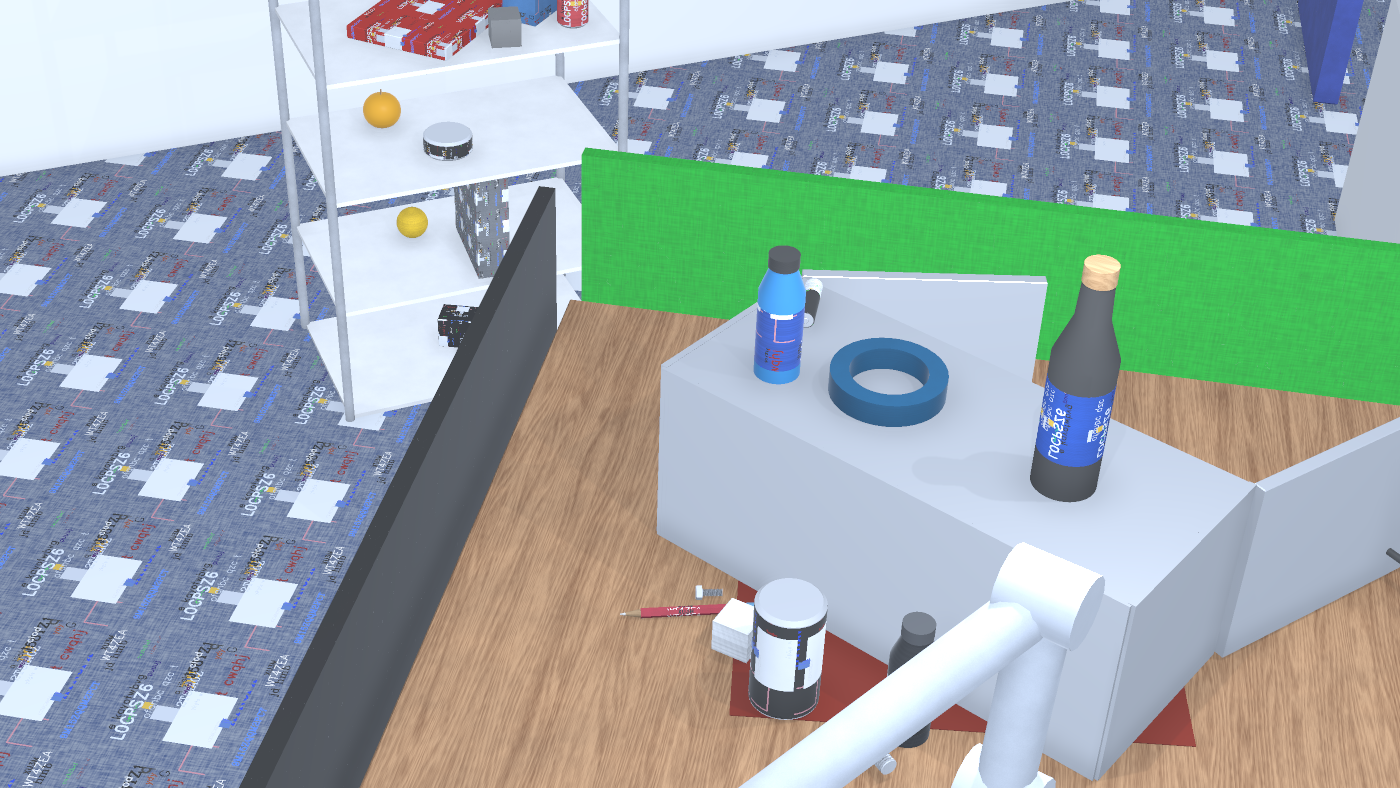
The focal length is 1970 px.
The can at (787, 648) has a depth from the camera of 5.8 ft.
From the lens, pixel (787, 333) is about 6.1 ft away.
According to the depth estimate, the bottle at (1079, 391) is 5.5 ft from the camera.
